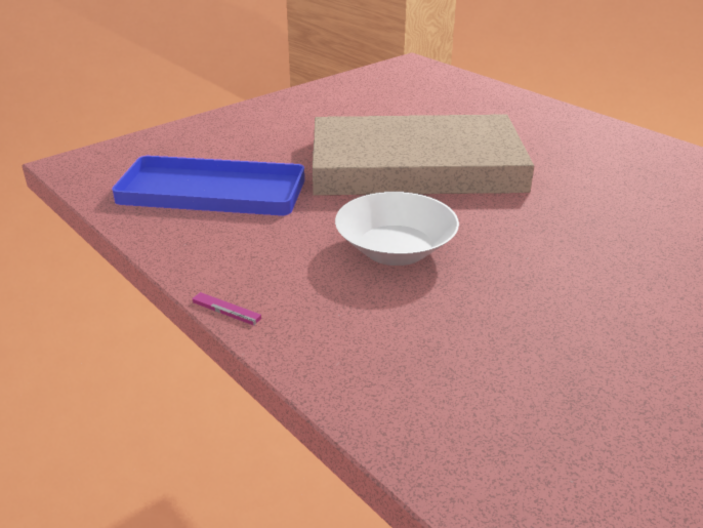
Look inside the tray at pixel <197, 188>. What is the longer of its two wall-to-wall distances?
17.7 cm.
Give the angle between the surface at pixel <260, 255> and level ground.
0°.
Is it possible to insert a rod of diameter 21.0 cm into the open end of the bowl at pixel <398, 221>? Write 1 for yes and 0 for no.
0
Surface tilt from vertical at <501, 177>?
0°.
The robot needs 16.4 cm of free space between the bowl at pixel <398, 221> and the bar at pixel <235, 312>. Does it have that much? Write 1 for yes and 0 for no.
0
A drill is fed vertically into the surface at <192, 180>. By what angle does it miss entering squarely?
0°.
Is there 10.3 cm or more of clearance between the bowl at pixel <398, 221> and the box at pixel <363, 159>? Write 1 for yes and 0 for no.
0
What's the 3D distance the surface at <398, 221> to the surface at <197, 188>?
21.7 cm.
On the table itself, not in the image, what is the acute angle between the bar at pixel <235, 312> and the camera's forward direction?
60°.
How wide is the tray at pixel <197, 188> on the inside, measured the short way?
8.0 cm.
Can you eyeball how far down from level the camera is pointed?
33°.
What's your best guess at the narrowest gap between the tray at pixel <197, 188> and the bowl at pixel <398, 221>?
6.6 cm.
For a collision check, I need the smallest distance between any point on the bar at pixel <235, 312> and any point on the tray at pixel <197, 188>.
14.0 cm.
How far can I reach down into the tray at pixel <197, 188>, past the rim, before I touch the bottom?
1.3 cm.
